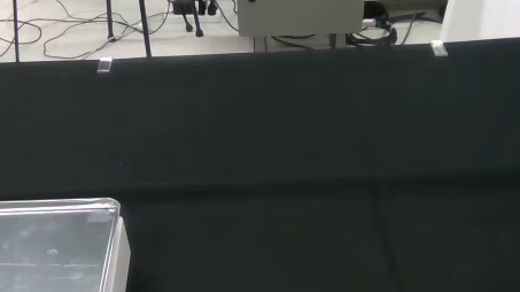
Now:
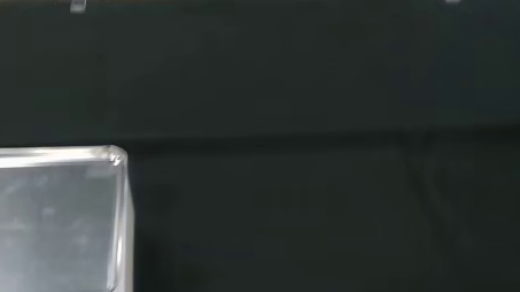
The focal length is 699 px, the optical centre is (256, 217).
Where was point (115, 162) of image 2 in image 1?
[110, 210]
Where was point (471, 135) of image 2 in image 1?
[436, 183]
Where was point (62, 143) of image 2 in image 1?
[76, 192]
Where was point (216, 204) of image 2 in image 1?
[201, 245]
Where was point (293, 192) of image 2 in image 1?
[269, 235]
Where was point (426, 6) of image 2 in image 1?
[413, 64]
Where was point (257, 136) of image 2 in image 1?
[244, 185]
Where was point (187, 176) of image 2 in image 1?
[179, 221]
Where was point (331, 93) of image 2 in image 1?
[314, 146]
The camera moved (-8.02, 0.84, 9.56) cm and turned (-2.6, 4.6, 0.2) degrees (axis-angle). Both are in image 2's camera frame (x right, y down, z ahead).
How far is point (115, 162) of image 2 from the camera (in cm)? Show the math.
Match in image 1: (110, 210)
Lens distortion: small
Corrected for the turn = (110, 210) rotated by (2.6, -4.6, -0.2) degrees = (50, 178)
Shift in x = 50 - 115 = -65 px
Pixels from centre = 50 - 256 = -206 px
Depth = (focal length · move right - pixels from centre · move ahead) / shift = (699 · (-8.02) - (-206) · 9.56) / (-65) = (-5605.98 - (-1969.36)) / (-65) = -3636.62 / (-65) = 55.9 cm
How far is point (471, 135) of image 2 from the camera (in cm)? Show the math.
Match in image 1: (436, 183)
Lens distortion: small
Corrected for the turn = (436, 183) rotated by (2.6, -4.6, -0.2) degrees = (378, 151)
Shift in x = 378 - 471 = -93 px
Pixels from centre = 378 - 256 = 122 px
Depth = (focal length · move right - pixels from centre · move ahead) / shift = (699 · (-8.02) - 122 · 9.56) / (-93) = (-5605.98 - 1166.32) / (-93) = -6772.3 / (-93) = 72.8 cm
